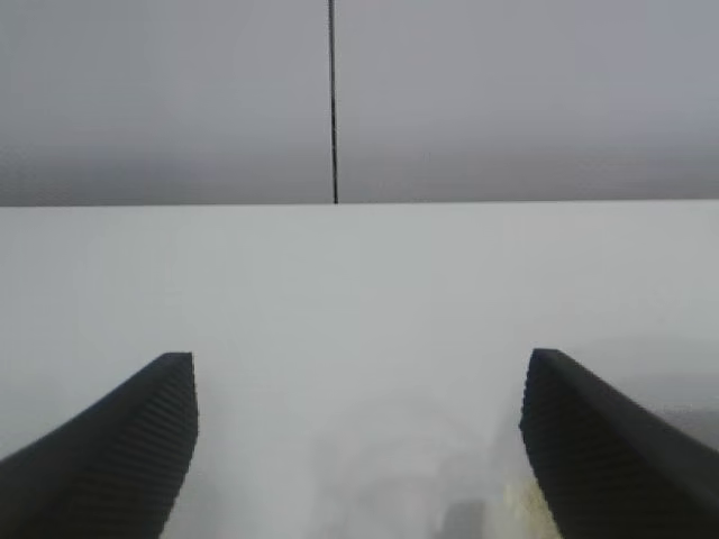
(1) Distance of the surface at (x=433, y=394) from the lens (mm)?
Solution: approx. 320 mm
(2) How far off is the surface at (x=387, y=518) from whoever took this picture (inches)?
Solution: approx. 10.4 in
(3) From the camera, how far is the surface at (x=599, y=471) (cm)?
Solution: approx. 9.1 cm
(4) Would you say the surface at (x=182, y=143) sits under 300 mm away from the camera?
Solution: no
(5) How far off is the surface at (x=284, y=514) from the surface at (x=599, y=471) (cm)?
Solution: approx. 21.1 cm
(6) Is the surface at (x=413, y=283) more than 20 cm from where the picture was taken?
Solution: yes
